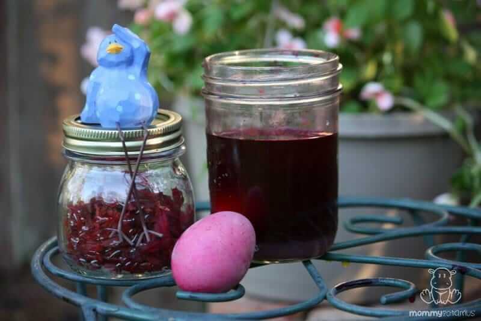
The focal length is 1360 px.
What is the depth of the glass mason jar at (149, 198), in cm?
76.7
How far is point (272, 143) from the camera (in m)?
0.78
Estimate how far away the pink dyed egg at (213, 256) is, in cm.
73.0
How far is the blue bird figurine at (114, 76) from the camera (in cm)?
77.5
